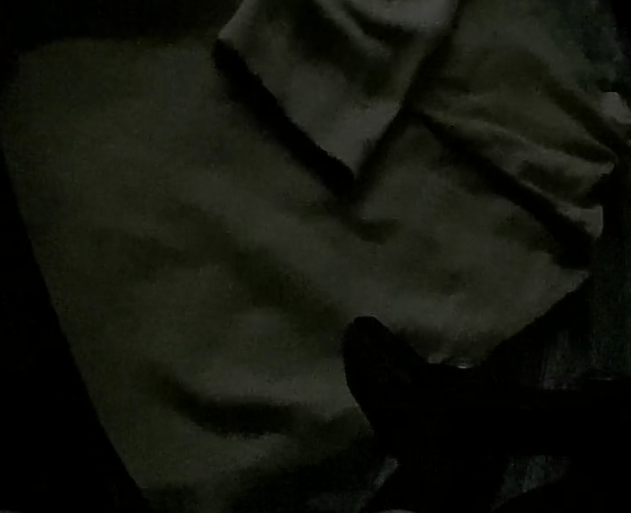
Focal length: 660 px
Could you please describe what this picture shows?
It is a very dim view of greyish, rumpled fabric spread over a dark surface, with a dark shape reaching in from the lower right.
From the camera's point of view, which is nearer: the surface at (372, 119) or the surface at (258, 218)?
The surface at (258, 218), by the look of it.
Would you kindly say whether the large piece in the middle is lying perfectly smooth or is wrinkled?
Wrinkled, with soft creases.
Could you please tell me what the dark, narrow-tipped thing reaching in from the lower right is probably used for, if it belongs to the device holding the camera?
It would normally be used for gripping and picking things up.
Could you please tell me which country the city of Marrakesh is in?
Marrakesh is in Morocco.
